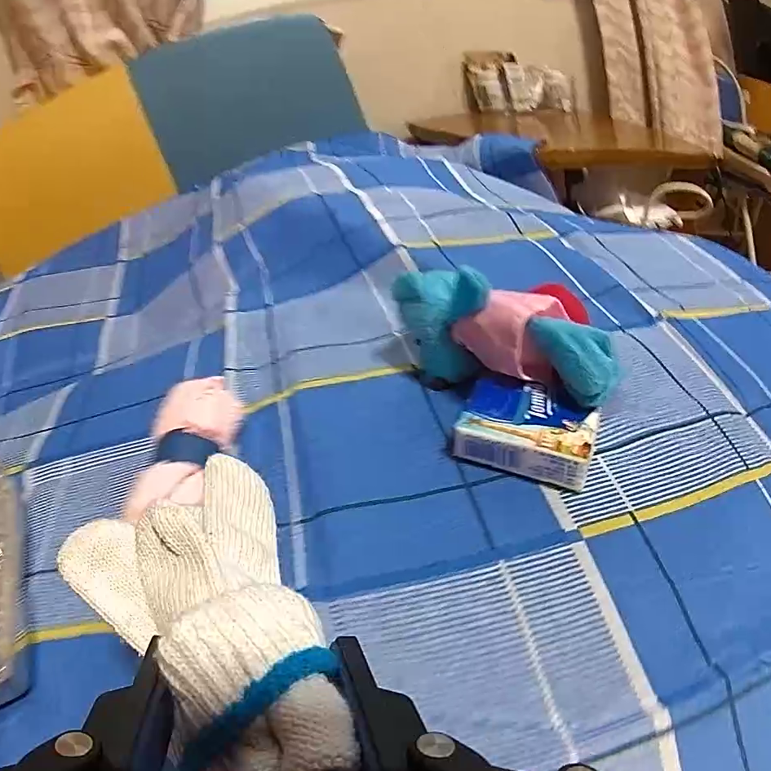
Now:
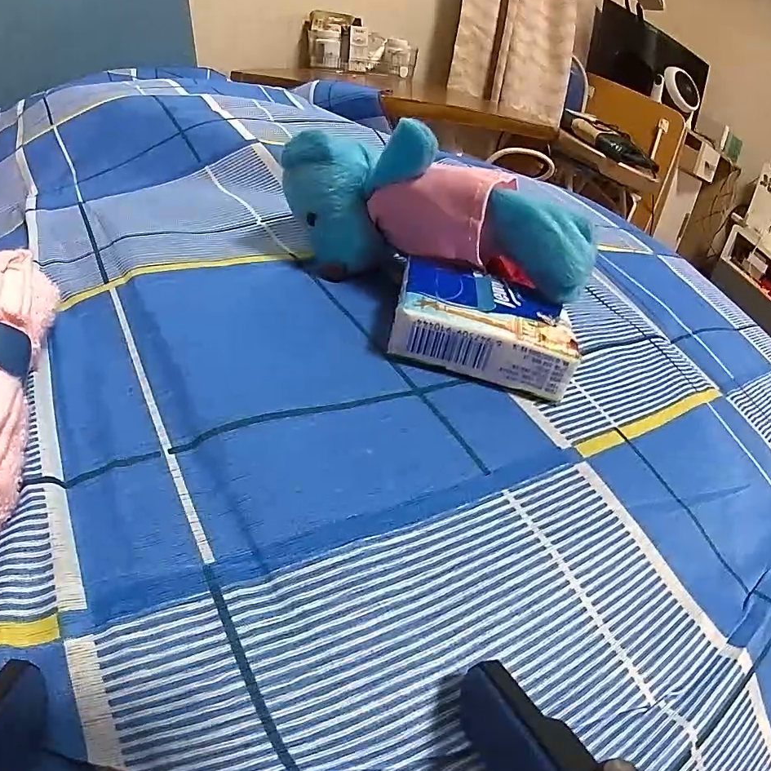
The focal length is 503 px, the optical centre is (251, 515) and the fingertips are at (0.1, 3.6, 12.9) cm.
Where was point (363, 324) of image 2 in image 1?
[446, 430]
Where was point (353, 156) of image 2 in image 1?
[438, 293]
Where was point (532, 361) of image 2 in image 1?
[550, 462]
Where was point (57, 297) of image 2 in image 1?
[243, 408]
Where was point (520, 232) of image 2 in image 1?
[553, 353]
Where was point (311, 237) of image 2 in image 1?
[421, 354]
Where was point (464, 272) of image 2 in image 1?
[517, 387]
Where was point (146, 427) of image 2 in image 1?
[285, 506]
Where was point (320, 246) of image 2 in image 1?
[426, 363]
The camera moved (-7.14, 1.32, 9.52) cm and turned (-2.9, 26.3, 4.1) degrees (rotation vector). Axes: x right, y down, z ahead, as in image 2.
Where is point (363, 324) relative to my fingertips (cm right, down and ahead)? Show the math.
Match in image 1: (446, 430)
Lens distortion: noticeable, but triangulation still works here
Corrected for the turn = (446, 430) rotated by (2.9, -26.3, -4.1) degrees = (200, 404)
Disparity in x = 200 - 363 = -163 px
Pixels from centre = 200 - 251 = -51 px
Depth = (focal length * move right - pixels from centre * move ahead) / disparity = (503 * (-7.14) - (-51) * 9.52) / (-163) = (-3591.42 - (-485.52)) / (-163) = -3105.9 / (-163) = 19.1 cm
Right of the camera ~ 4.5 cm
Down from the camera ~ -7.7 cm
From the fingertips = (right, down, depth) - fingertips = (4.5, -7.7, 19.1) - (0.1, 3.6, 12.9) = (4.4, -11.3, 6.2) cm
Would closing now pinch that exact spot? no
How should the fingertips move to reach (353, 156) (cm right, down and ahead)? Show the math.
Match in image 1: (438, 293)
Lens distortion: noticeable, but triangulation still works here
Corrected for the turn = (438, 293) rotated by (2.9, -26.3, -4.1) degrees = (184, 270)
Disparity in x = 184 - 353 = -169 px
Pixels from centre = 184 - 251 = -67 px
Depth = (focal length * move right - pixels from centre * move ahead) / disparity = (503 * (-7.14) - (-67) * 9.52) / (-169) = (-3591.42 - (-637.84)) / (-169) = -2953.58 / (-169) = 17.5 cm
Right of the camera ~ 4.5 cm
Down from the camera ~ -15.7 cm
From the fingertips = (right, down, depth) - fingertips = (4.5, -15.7, 17.5) - (0.1, 3.6, 12.9) = (4.4, -19.3, 4.6) cm
Would closing now pinch that exact spot? no
